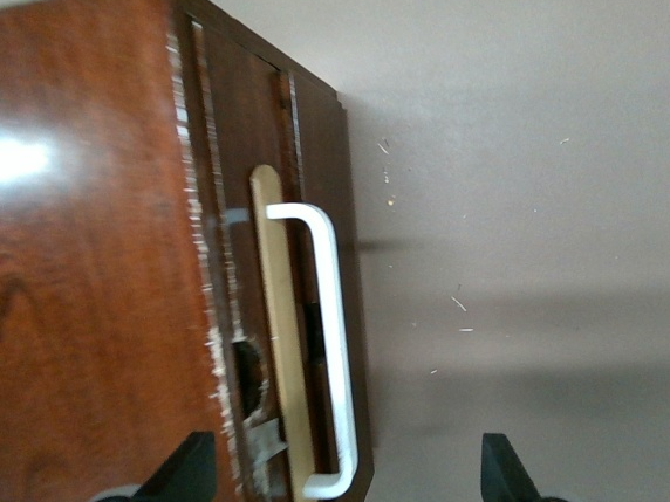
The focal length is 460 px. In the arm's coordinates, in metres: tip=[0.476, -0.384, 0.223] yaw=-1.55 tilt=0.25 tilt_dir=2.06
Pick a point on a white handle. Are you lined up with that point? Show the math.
White handle: at (321, 487)
Spot straight below the gripper: (426, 293)
Gap right in the image ≈ -0.039 m
Gap up in the image ≈ -0.073 m
Image right, in the arm's axes = (cos(yaw), sin(yaw)) = (cos(-1.55), sin(-1.55)) = (0.021, -1.000)
Image up, in the arm's axes = (-sin(yaw), cos(yaw)) = (1.000, 0.021)
Move = gap right × image right + gap up × image up = -0.039 × (0.021, -1.000) + (-0.073) × (1.000, 0.021) = (-0.074, 0.037) m
Target = tip + move = (0.476, -0.384) + (-0.074, 0.037) = (0.402, -0.347) m
Length of the move = √((-0.074)² + 0.037²) = 0.083 m
Lined up (within 0.02 m)? 0.083 ≥ 0.02, so no
